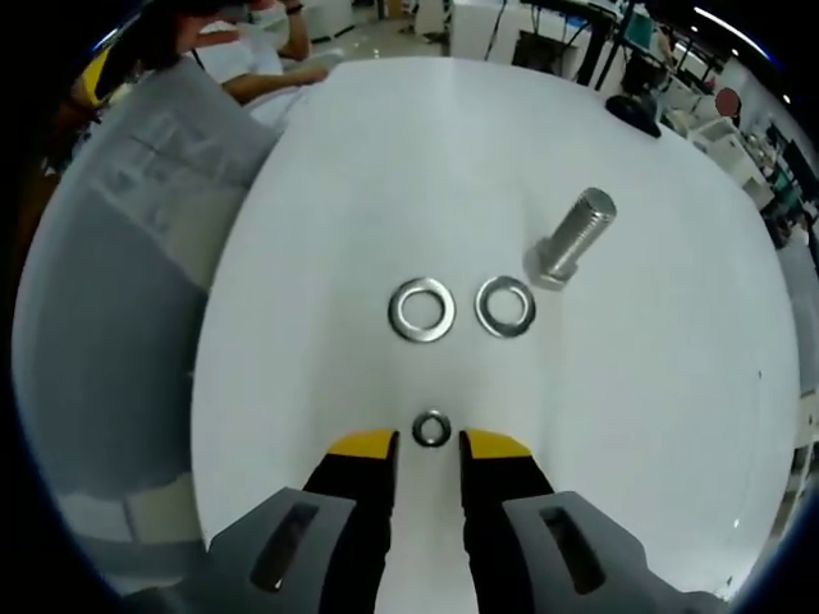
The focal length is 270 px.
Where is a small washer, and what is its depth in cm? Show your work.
Location: (431, 429)
Endpoints: (412, 428), (451, 428)
Apparent size = 451 − 412 = 39 px
Physical size ≈ 1.9 cm
Depth = focal length × physical size ÷ apparent size = 270 × 1.9 ÷ 39 = 13.2 cm
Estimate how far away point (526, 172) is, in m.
0.18
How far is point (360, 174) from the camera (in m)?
0.18
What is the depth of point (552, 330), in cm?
13.8
